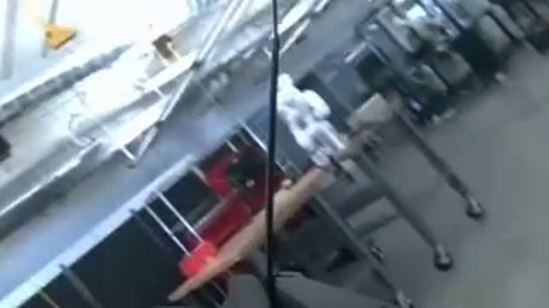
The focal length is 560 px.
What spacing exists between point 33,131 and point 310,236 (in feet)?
7.864

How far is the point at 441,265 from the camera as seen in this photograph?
11.574 ft

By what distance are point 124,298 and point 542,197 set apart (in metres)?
3.126

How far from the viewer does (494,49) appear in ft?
16.396

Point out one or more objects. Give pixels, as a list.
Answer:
- thin black stick (272, 93)

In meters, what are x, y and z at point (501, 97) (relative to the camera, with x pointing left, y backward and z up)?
(-1.926, -5.045, 0.474)

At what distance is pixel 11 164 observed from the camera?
14.037 feet

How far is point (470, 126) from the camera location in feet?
16.660

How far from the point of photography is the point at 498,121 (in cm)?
510.5

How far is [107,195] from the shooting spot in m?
4.642

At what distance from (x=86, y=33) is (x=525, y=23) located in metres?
3.599

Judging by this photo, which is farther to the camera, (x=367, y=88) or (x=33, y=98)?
(x=367, y=88)

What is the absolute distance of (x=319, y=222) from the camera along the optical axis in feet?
12.752

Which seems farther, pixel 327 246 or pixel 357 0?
pixel 357 0

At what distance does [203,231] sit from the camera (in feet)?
14.446

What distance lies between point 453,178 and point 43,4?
300.8 centimetres

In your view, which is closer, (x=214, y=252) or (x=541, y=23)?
(x=214, y=252)

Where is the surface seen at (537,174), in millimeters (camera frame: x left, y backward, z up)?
(-1647, -3695, -140)
